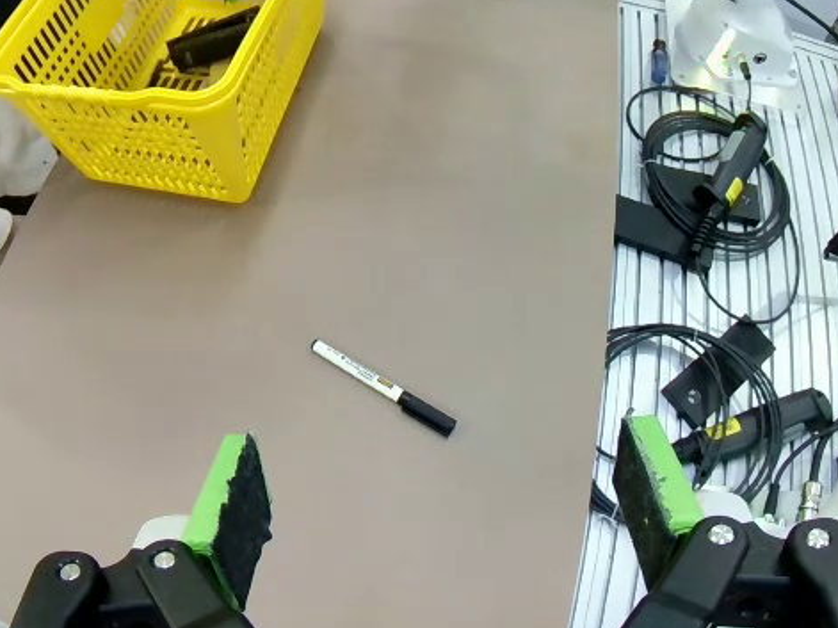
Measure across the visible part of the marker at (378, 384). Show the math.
Real size: about 13.8 cm
Edges: (312, 343), (453, 430)
Size in pixels = sqrt((453 - 312)^2 + (430 - 343)^2) = 166 px
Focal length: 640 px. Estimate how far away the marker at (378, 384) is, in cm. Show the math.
Distance = focal length * real size / size in pixels = 640 * 13.8 / 166 = 53.2 cm
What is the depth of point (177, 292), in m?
0.56
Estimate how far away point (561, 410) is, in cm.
51.1
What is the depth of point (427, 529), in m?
0.46
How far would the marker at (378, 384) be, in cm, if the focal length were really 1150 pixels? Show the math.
Distance = focal length * real size / size in pixels = 1150 * 13.8 / 166 = 95.6 cm
